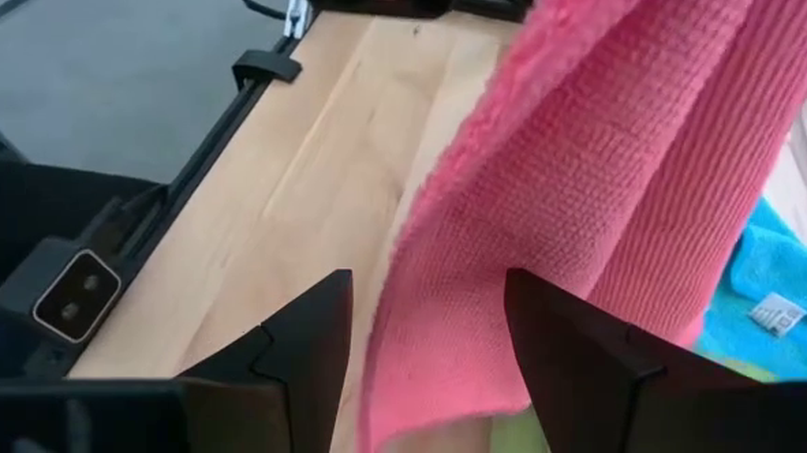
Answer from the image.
is the small white tag left or right of the pink towel near 593,187 in this picture? Answer: right
So, is the blue towel near 774,266 currently right of my fingers? Yes or no? Answer: yes
Depth from the camera, the blue towel near 774,266 as reference: is the pink towel near 593,187 farther or closer? Answer: closer
